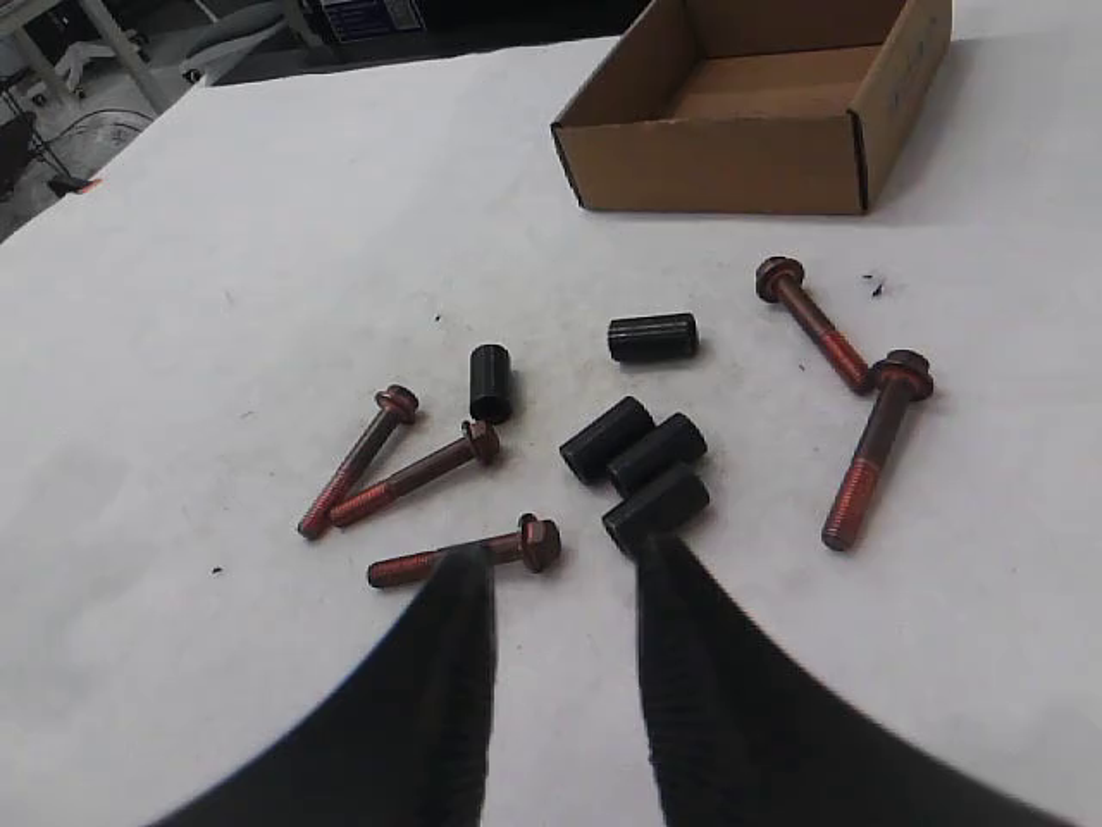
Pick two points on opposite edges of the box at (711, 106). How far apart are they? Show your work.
Real size ≈ 15.7 cm
Opposite edges: (565, 106), (920, 106)
Size in pixels = 920 − 565 = 355 px
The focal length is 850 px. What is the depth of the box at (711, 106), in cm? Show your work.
Depth = focal length × real size ÷ size in pixels = 850 × 15.7 ÷ 355 = 37.6 cm
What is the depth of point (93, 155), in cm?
212.6
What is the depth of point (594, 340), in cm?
34.4
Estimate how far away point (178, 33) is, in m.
3.286
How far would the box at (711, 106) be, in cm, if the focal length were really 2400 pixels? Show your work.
Depth = focal length × real size ÷ size in pixels = 2400 × 15.7 ÷ 355 = 106.1 cm
